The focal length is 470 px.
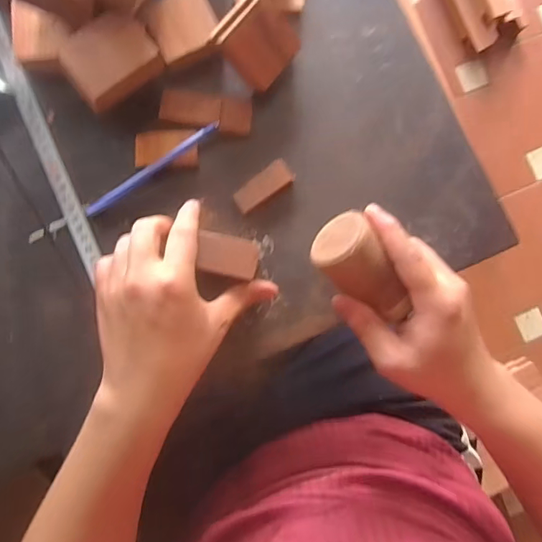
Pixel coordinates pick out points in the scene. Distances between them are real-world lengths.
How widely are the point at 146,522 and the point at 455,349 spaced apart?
0.422m

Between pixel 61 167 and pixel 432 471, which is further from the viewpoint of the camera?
pixel 432 471

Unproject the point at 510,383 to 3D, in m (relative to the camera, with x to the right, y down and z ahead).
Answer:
(0.179, 0.082, 0.365)

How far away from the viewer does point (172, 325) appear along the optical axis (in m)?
0.319

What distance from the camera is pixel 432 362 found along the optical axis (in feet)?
1.102

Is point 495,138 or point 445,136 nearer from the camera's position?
point 445,136

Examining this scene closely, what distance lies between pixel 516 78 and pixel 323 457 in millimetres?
1298

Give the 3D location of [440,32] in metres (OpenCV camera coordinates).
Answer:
(0.487, -0.689, 1.311)

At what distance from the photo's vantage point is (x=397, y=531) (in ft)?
1.268

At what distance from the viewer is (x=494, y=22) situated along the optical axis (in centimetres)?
124.4

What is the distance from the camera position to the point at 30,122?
16.13 inches

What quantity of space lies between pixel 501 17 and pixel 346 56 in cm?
110.3

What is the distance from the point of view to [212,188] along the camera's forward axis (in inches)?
16.58

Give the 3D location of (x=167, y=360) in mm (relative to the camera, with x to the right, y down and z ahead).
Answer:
(-71, 60, 322)

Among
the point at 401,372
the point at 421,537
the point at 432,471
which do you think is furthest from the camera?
the point at 432,471

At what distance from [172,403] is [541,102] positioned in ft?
4.692

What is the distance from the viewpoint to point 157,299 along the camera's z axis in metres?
0.312

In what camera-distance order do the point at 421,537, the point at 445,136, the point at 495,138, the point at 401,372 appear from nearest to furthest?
1. the point at 401,372
2. the point at 421,537
3. the point at 445,136
4. the point at 495,138

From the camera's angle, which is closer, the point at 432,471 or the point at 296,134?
the point at 296,134

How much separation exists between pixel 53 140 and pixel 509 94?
4.287 ft

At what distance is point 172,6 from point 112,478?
38.1 cm

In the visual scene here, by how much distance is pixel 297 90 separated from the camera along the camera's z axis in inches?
16.69

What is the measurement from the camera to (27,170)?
0.410 meters
